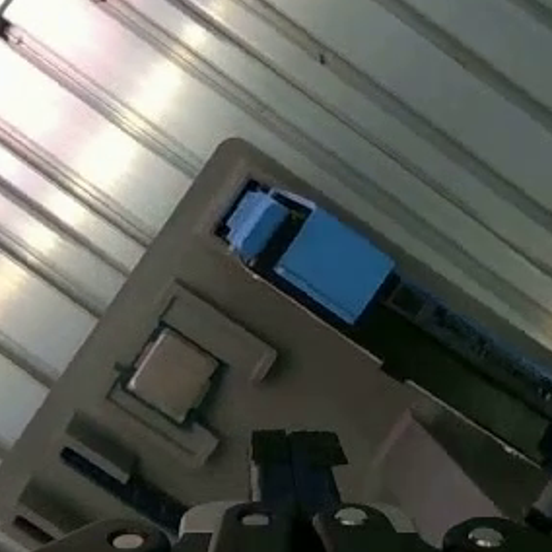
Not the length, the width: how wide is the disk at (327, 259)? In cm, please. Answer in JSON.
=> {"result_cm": 2.6}
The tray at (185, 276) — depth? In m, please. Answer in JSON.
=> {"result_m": 0.354}
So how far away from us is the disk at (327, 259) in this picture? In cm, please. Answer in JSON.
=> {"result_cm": 20.6}
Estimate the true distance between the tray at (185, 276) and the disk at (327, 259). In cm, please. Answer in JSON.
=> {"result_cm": 15.8}
